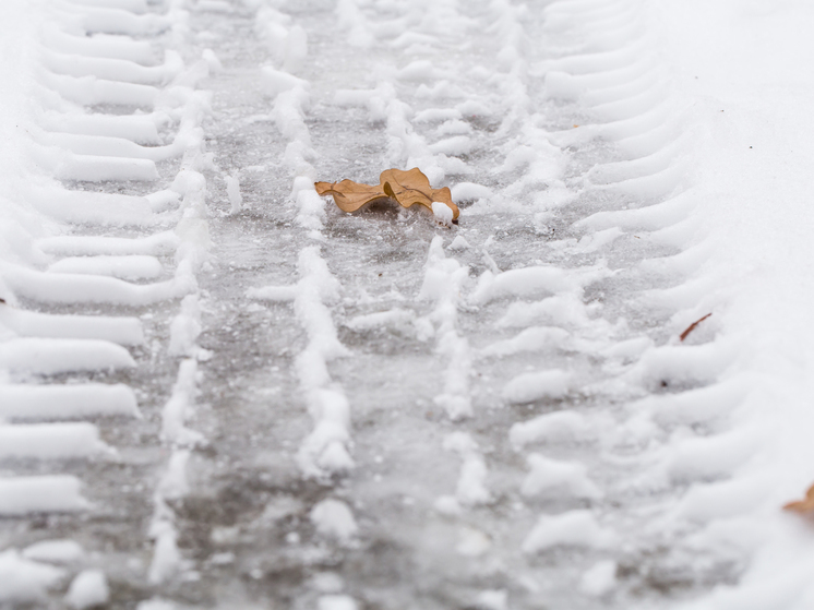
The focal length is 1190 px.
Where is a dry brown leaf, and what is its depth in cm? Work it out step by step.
Pixel: (388, 189)
Opposite edges: (314, 187), (451, 193)
Apparent span = sqrt((451 - 314)^2 + (193 - 187)^2) = 137 px
Actual span: about 7.8 cm
Depth = focal length * actual span / apparent span = 1190 * 7.8 / 137 = 67.8 cm
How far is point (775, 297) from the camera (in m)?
0.560
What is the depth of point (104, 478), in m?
0.507
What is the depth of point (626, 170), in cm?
69.1
